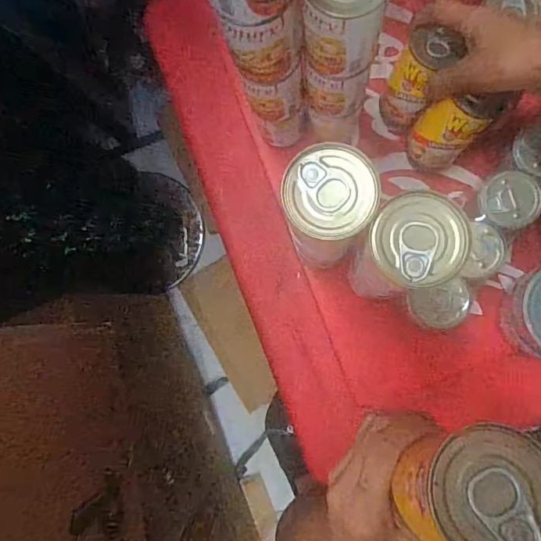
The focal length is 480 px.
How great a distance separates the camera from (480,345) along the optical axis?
0.474 m

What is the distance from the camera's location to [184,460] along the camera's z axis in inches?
29.23

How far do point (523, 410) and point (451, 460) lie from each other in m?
0.329

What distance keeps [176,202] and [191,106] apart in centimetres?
52.1

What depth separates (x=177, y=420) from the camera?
2.553 feet

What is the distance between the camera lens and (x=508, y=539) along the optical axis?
0.177 metres

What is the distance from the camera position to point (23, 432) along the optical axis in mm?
386

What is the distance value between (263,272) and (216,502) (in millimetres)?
467

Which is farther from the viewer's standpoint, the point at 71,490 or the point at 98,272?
the point at 98,272

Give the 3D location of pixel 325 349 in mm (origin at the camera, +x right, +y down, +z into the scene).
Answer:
(58, 81, 498)

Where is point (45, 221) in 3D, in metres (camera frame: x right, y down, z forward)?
(-0.265, -0.059, 0.567)

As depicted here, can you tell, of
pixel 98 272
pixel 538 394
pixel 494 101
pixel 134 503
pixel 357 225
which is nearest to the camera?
pixel 357 225

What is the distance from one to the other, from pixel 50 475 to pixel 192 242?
0.642 meters

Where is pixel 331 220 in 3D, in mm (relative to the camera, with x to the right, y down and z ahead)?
(34, -28, 258)

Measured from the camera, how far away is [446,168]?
481 mm

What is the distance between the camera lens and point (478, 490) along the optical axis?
184mm

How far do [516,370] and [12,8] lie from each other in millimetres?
694

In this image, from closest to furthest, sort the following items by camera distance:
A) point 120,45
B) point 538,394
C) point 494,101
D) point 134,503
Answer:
1. point 494,101
2. point 538,394
3. point 134,503
4. point 120,45

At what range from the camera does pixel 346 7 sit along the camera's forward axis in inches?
10.49

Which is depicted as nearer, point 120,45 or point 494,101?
point 494,101

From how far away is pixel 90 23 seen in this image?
32.15 inches

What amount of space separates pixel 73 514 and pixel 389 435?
1.009 ft

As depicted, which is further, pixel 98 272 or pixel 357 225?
pixel 98 272
